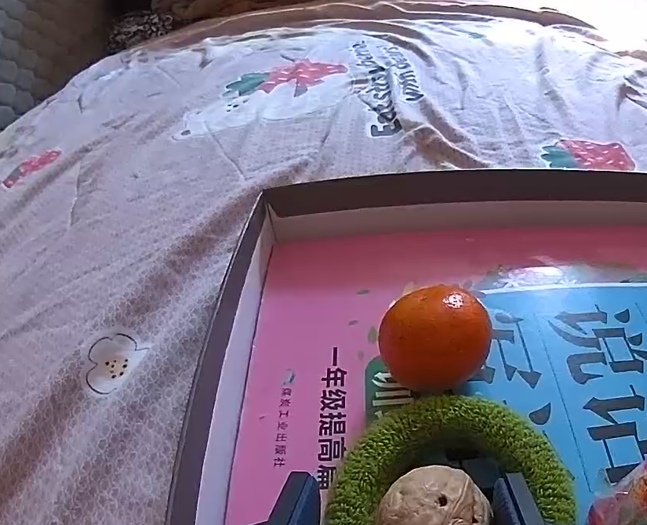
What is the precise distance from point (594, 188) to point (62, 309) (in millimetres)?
287

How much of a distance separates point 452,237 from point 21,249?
28.6cm

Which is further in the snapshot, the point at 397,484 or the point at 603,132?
the point at 603,132

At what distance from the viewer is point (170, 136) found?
0.385 m

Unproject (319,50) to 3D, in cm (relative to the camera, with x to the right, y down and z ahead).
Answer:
(-1.3, -24.3, 51.8)

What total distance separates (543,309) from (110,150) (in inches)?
14.48

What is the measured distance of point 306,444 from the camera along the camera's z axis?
0.508ft

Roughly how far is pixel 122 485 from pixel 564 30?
0.689 m

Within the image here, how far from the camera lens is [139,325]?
0.213 metres

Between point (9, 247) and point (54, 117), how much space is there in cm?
31.1

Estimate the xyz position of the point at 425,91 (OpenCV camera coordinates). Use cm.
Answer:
(8.0, -14.9, 39.1)

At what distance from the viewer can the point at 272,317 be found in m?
0.207

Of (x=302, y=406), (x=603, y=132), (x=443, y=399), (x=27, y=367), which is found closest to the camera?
(x=443, y=399)

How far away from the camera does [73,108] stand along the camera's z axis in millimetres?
540

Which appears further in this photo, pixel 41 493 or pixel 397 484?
pixel 41 493

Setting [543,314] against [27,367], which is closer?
[543,314]

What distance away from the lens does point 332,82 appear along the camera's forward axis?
0.425m

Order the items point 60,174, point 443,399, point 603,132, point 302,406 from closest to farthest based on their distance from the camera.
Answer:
point 443,399
point 302,406
point 603,132
point 60,174

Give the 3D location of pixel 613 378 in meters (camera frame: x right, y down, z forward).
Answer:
(0.106, 0.040, 0.151)

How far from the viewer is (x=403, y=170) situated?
0.295 meters

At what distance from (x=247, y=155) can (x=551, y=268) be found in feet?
0.707

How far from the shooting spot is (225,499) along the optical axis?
0.462 ft

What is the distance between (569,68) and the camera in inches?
16.79
